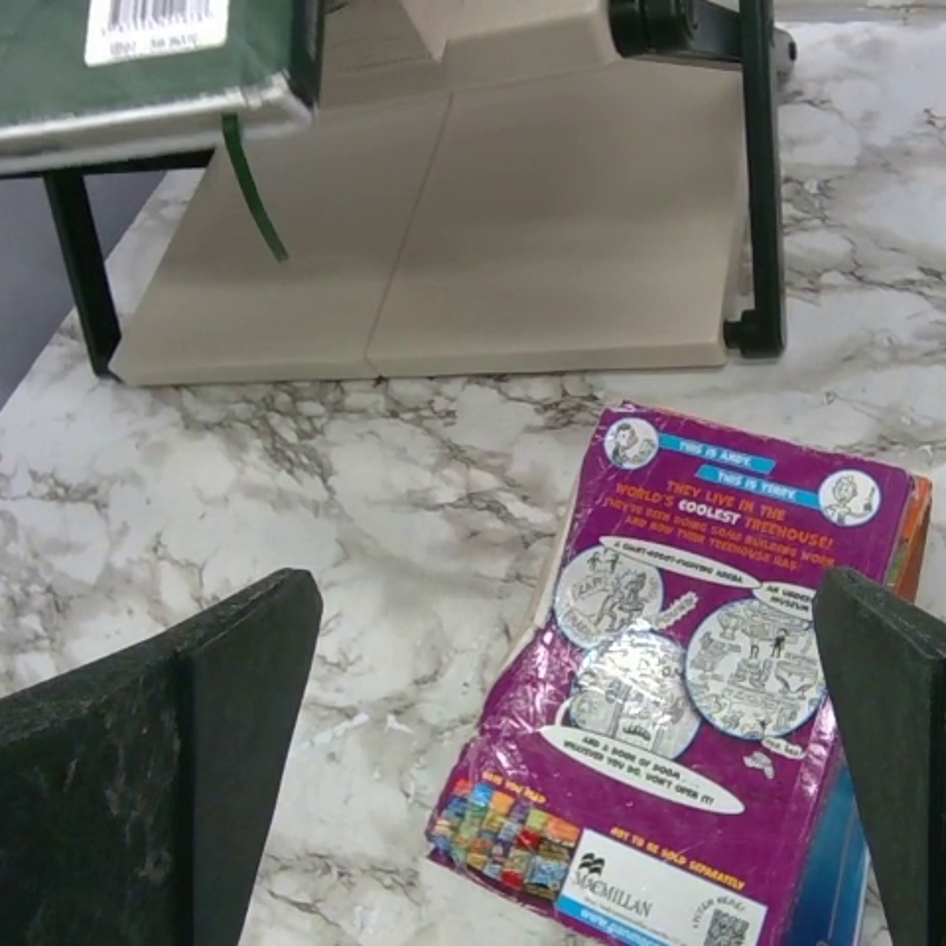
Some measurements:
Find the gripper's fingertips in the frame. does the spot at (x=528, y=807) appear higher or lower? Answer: lower
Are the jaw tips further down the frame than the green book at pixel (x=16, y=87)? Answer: yes
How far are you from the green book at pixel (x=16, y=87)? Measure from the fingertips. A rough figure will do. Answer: 17 cm
